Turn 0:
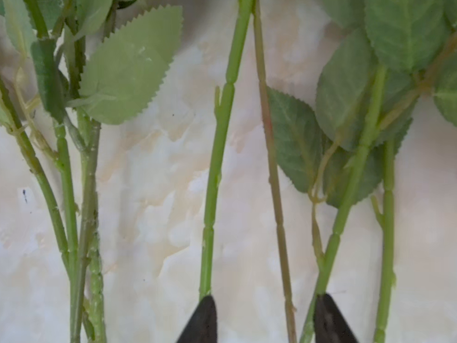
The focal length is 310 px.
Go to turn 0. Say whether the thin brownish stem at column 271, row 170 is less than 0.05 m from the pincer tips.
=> No.
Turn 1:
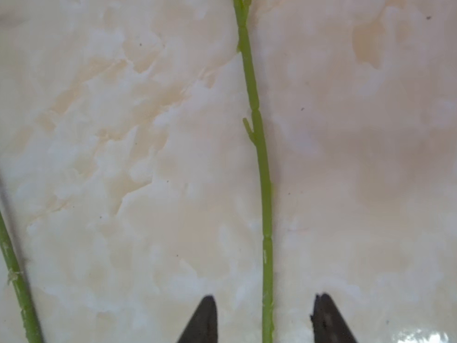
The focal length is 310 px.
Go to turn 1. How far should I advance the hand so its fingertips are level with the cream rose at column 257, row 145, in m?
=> 0.072 m.
